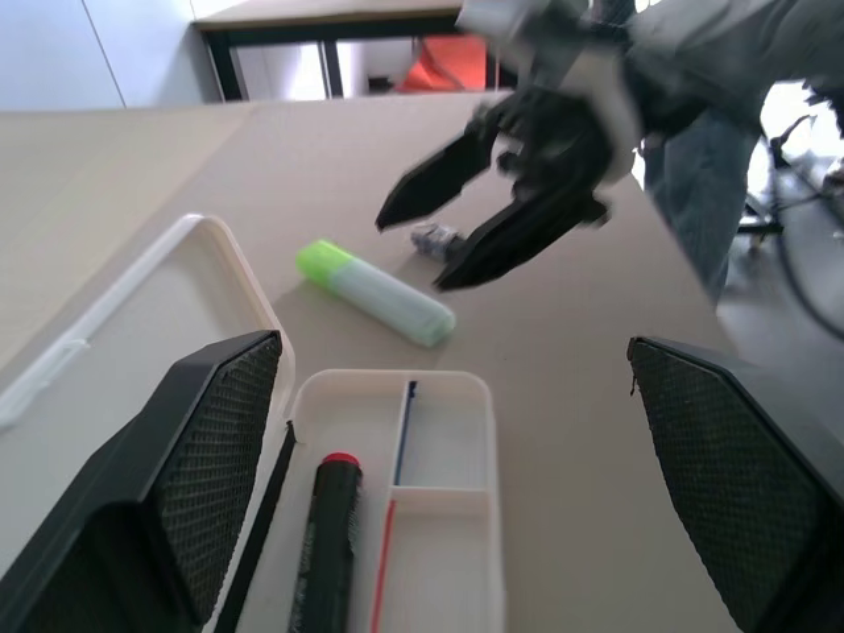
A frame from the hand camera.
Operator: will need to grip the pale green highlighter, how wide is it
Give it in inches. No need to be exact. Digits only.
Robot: 1
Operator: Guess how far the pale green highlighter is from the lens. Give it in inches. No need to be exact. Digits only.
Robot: 11
